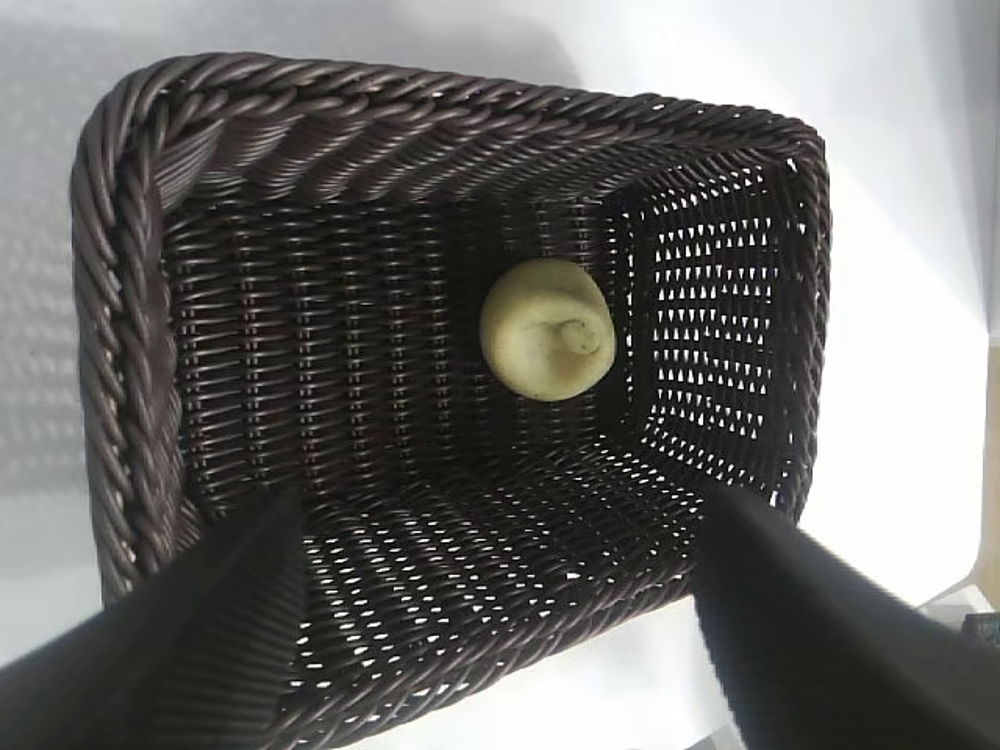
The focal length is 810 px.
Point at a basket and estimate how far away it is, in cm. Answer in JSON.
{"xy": [297, 227], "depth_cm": 29.5}
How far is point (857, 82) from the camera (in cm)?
50.5
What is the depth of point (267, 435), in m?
0.298
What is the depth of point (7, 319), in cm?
25.6
